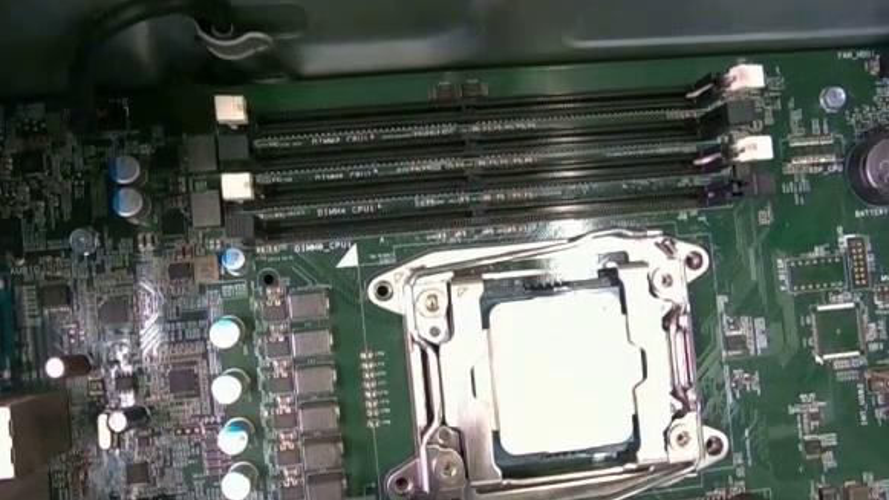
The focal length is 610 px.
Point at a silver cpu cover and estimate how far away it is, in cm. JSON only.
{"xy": [550, 347], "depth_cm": 16.9}
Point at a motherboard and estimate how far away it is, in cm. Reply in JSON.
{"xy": [312, 303], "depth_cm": 16.5}
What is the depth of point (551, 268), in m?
0.175
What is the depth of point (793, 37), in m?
0.182
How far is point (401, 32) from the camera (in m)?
0.162
